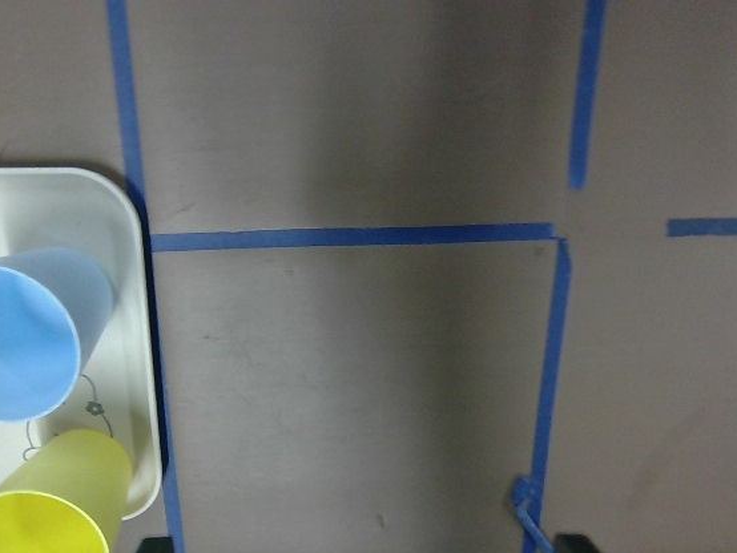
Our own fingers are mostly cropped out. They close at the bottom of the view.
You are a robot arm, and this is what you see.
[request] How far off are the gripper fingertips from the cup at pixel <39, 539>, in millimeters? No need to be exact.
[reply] 267 mm.
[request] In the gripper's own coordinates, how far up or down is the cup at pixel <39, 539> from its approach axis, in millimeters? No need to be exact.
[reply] Down by 87 mm.
